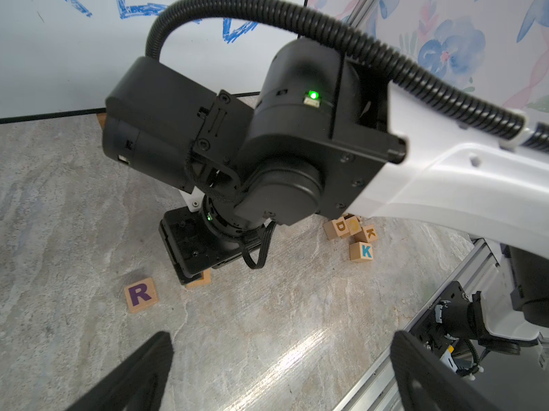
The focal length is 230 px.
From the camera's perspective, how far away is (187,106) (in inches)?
5.41

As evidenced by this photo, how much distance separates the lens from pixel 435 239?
554 mm

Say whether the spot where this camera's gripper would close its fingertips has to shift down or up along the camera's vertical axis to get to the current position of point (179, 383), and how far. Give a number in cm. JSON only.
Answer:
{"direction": "down", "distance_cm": 15.0}

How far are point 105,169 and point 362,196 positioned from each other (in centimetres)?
35.0

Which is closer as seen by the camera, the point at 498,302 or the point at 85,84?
the point at 85,84

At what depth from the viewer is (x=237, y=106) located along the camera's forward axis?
0.15 m

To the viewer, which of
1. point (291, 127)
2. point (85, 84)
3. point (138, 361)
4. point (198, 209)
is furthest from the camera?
point (85, 84)

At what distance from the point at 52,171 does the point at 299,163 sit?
0.35 metres

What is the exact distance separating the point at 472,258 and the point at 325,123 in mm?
714

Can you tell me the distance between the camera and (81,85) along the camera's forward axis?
0.27 metres

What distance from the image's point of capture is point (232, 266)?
347 mm

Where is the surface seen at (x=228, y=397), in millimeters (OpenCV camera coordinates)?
(-58, 231, 292)

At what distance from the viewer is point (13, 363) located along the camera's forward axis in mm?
237

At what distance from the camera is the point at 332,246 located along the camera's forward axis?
42.8 centimetres

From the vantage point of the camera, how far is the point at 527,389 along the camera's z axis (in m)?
0.49

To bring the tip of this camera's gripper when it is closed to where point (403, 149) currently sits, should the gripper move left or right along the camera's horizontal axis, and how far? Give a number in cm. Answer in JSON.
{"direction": "right", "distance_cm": 5.2}

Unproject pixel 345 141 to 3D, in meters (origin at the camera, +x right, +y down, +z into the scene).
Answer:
(0.030, -0.025, 0.095)

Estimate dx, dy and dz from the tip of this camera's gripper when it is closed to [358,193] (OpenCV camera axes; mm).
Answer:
(39, -58, 21)

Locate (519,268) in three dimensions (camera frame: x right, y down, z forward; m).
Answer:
(0.220, 0.053, 0.197)

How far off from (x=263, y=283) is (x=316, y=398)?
0.17 m

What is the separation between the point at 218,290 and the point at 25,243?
0.22 meters

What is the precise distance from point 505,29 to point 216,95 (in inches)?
27.61

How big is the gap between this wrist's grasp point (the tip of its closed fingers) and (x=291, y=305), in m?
0.29

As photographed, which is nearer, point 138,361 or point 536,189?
point 138,361

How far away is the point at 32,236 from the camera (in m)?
0.28

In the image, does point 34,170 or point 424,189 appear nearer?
point 424,189

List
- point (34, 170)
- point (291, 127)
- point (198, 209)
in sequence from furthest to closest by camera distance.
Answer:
point (34, 170) > point (198, 209) > point (291, 127)
